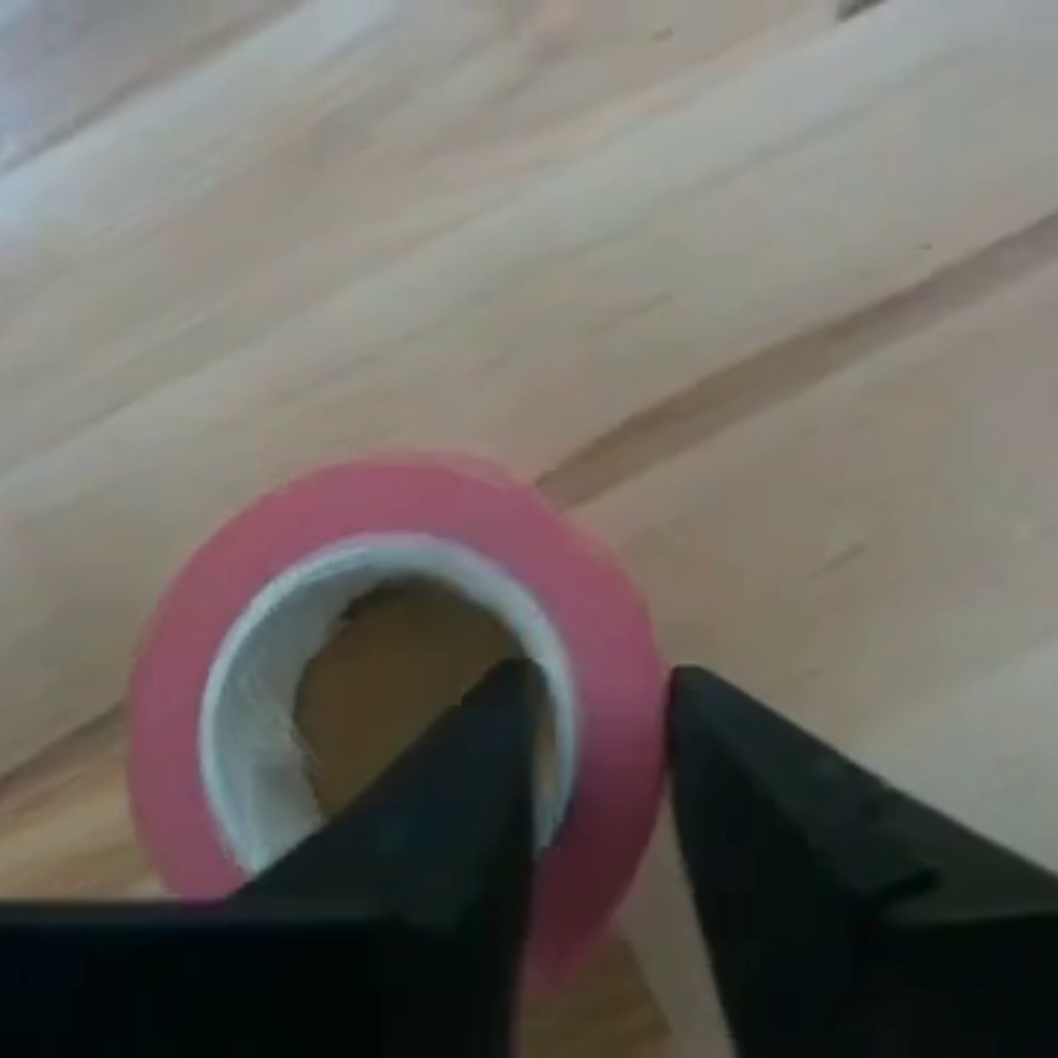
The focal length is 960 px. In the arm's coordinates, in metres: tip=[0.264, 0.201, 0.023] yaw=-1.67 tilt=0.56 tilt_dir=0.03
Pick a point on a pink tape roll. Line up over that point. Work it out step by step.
Pink tape roll: at (398, 677)
Going straight down, the gripper lands at: (604, 701)
Error right in the image ≈ -0.028 m
Error up in the image ≈ 0.004 m
Image right, in the arm's axes = (cos(yaw), sin(yaw)) = (cos(-1.67), sin(-1.67)) = (-0.099, -0.995)
Image up, in the arm's axes = (-sin(yaw), cos(yaw)) = (0.995, -0.099)
Move = error right * image right + error up * image up = -0.028 * (-0.099, -0.995) + 0.004 * (0.995, -0.099) = (0.007, 0.027) m
Target = tip + move = (0.264, 0.201) + (0.007, 0.027) = (0.271, 0.228) m
Length of the move = sqrt(0.007^2 + 0.027^2) = 0.028 m
Lined up before the move (within 0.02 m)? 0.028 >= 0.02, so no
